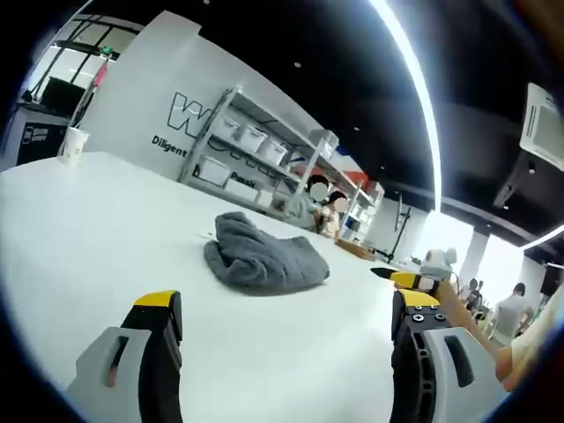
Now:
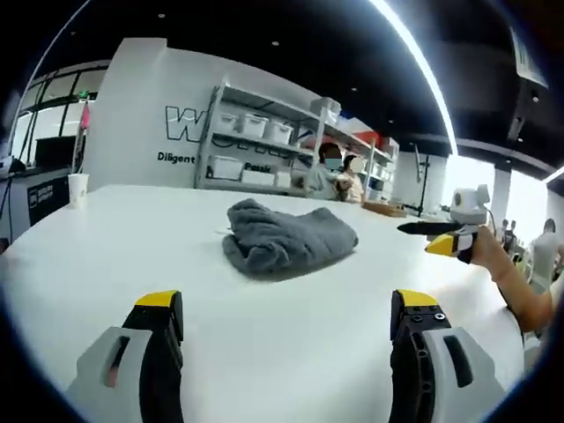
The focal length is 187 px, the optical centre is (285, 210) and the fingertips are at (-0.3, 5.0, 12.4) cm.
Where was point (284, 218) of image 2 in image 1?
[267, 238]
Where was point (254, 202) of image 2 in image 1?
[244, 216]
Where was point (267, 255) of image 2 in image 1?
[248, 269]
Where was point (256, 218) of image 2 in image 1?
[243, 232]
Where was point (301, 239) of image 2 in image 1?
[281, 261]
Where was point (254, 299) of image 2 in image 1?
[230, 308]
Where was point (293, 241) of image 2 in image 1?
[274, 261]
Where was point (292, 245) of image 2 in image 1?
[272, 265]
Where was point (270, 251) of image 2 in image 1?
[252, 267]
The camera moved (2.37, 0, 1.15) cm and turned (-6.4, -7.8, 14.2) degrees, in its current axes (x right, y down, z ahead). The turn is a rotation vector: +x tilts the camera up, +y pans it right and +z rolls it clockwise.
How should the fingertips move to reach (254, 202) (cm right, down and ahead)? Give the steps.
Same point in image 1: (244, 216)
Lens distortion: small
With the camera's turn undone = (244, 216) rotated by (6.4, 7.8, -14.2) degrees = (270, 202)
Disparity in x = 270 − 254 = 16 px
Pixels from centre = 270 − 285 = -15 px
Depth = (focal length × move right − pixels from centre × move ahead) / disparity = (187 × 2.37 − (-15) × 1.15) / 16 = (443.19 − (-17.25)) / 16 = 460.44 / 16 = 28.8 cm
Right of the camera = (x − centre x) × depth / focal length = (254 − 285) × 28.8 / 187 = -4.8 cm
Down from the camera = (y − centre y) × depth / focal length = (202 − 210) × 28.8 / 187 = -1.2 cm
From the fingertips = (right, down, depth) − fingertips = (-4.8, -1.2, 28.8) − (-0.3, 5.0, 12.4) = (-4.5, -6.2, 16.4) cm
Is that point where the fingertips would close? no
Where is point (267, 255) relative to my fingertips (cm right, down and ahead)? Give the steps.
Same point in image 1: (248, 269)
Lens distortion: small
With the camera's turn undone = (248, 269) rotated by (6.4, 7.8, -14.2) degrees = (287, 250)
Disparity in x = 287 − 267 = 20 px
Pixels from centre = 287 − 285 = 2 px
Depth = (focal length × move right − pixels from centre × move ahead) / disparity = (187 × 2.37 − 2 × 1.15) / 20 = (443.19 − 2.3) / 20 = 440.89 / 20 = 22.0 cm
Right of the camera = (x − centre x) × depth / focal length = (267 − 285) × 22.0 / 187 = -2.1 cm
Down from the camera = (y − centre y) × depth / focal length = (255 − 210) × 22.0 / 187 = 5.3 cm
From the fingertips = (right, down, depth) − fingertips = (-2.1, 5.3, 22.0) − (-0.3, 5.0, 12.4) = (-1.8, 0.3, 9.6) cm
Is that point where the fingertips would close? no
